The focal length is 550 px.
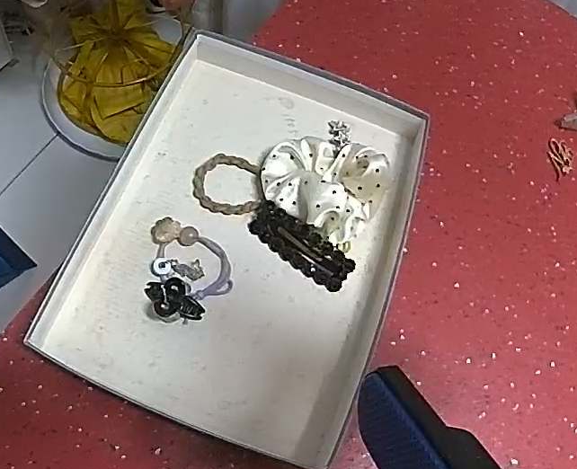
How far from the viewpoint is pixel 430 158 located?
478 mm

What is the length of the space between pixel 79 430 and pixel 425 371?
9.77 inches

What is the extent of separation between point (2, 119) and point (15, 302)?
0.409 meters

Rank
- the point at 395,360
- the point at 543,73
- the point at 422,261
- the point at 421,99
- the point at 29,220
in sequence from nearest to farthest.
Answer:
the point at 395,360 → the point at 422,261 → the point at 421,99 → the point at 543,73 → the point at 29,220

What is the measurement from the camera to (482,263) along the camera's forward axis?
444 mm

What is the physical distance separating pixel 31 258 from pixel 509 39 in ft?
2.828

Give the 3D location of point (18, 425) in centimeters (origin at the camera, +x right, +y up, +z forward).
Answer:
(-17.4, -13.2, 32.6)

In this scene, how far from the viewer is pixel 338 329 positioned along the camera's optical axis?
39.6 cm

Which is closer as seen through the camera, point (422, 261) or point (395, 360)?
point (395, 360)

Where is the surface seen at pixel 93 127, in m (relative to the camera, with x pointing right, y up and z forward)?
(-0.383, 0.215, 1.040)

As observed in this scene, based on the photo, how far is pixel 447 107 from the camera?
0.508 meters

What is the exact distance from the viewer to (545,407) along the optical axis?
1.327 ft

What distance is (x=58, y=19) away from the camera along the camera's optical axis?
1090 millimetres

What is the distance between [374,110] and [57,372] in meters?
0.326

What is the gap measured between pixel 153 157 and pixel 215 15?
745mm

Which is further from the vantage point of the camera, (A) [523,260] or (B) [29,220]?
(B) [29,220]

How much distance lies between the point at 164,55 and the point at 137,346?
869 millimetres

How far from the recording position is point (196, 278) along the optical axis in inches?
15.16

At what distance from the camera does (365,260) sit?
0.421m

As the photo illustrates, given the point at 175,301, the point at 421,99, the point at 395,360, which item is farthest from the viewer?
the point at 421,99

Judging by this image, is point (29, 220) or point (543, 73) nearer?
point (543, 73)

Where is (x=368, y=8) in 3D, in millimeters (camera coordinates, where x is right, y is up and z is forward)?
(94, 230, 547)

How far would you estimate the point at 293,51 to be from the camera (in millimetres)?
500
